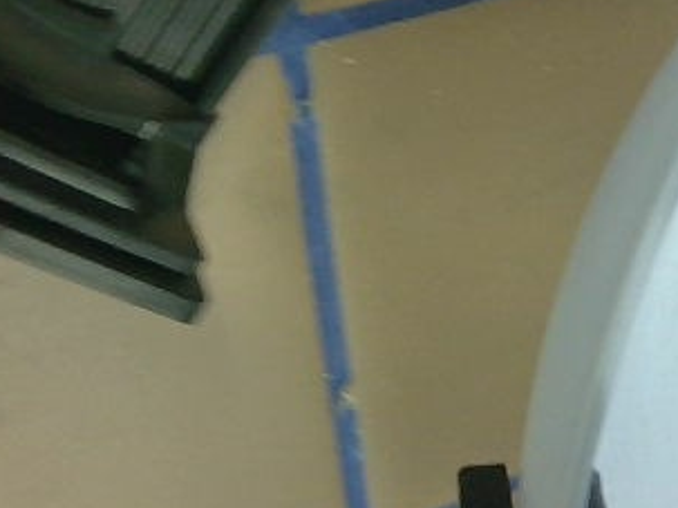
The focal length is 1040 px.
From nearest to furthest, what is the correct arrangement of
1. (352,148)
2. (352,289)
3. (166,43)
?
(166,43)
(352,148)
(352,289)

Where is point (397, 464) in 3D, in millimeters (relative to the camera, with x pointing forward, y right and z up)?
(444, 25, -88)

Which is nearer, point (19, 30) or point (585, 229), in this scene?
point (585, 229)

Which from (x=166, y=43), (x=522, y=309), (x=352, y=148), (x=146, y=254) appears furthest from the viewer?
(x=522, y=309)

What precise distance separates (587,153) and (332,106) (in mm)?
114

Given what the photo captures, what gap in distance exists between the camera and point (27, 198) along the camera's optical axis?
10.10 inches

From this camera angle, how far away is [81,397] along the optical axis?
370 millimetres

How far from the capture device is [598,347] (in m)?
0.128

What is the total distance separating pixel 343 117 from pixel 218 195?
5.0 cm

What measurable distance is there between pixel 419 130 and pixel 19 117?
0.476 feet

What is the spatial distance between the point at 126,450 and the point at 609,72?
0.745 feet

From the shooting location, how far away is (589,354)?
0.426ft

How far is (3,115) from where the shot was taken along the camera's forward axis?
0.274 m

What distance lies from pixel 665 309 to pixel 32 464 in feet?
0.854

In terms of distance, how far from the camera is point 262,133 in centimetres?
34.8

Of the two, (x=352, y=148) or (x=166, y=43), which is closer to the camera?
(x=166, y=43)

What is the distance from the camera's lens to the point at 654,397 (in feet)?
0.611

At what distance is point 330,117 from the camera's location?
0.354 metres

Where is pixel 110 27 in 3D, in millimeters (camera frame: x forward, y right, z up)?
(298, -65, 64)

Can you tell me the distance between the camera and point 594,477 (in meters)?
0.137

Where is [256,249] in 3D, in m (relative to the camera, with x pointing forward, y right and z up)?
(0.368, -0.029, 0.002)

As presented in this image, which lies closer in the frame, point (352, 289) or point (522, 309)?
point (352, 289)

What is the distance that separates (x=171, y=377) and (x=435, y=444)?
12.6cm
